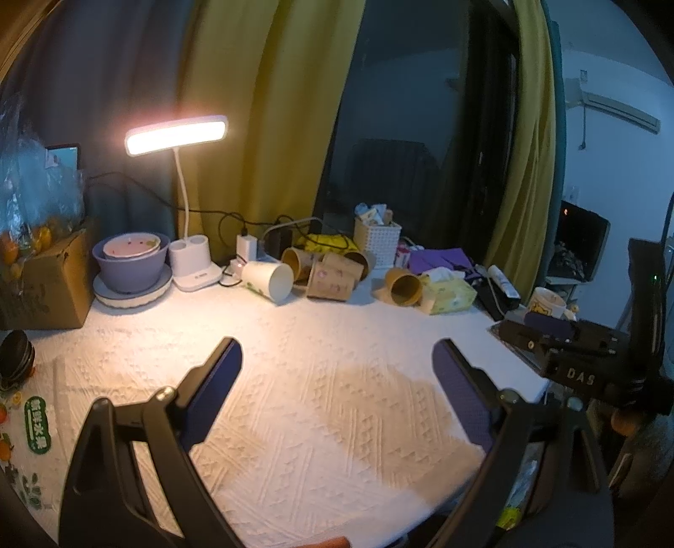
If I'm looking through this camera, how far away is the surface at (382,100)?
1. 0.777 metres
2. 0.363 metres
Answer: 1
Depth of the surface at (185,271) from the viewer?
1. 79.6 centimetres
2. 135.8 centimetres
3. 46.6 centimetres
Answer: 3
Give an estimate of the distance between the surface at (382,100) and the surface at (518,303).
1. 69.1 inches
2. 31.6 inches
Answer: 2
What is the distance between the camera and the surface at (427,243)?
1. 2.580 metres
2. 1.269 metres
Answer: 2
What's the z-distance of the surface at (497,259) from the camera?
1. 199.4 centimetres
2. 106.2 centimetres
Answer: 2
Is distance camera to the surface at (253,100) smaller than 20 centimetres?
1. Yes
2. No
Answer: 2
